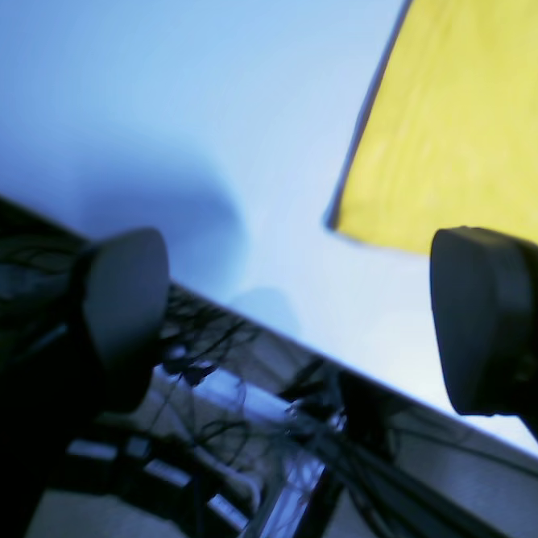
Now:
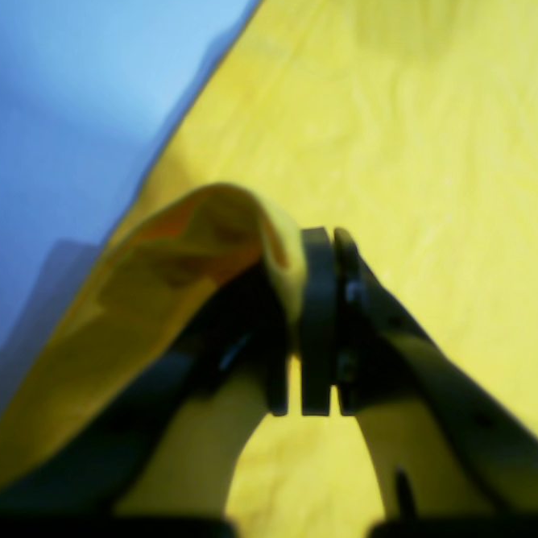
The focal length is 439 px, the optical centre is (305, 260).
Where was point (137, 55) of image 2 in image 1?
out of view
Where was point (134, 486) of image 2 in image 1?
on the gripper
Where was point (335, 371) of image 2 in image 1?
on the gripper
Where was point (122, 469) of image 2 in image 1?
on the gripper
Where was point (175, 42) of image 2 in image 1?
out of view
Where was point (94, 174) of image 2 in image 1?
out of view
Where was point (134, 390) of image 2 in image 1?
on the gripper
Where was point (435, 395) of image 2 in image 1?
on the gripper
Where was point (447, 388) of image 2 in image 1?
on the gripper
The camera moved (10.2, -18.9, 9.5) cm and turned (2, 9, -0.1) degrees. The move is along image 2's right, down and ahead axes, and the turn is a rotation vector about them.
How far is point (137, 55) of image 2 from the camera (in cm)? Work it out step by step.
Same point in image 1: out of view, so can't triangulate
Estimated depth ≈ 15.8 cm
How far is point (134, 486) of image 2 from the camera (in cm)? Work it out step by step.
Same point in image 1: it moves with the camera, so can't triangulate
Estimated depth ≈ 5.2 cm
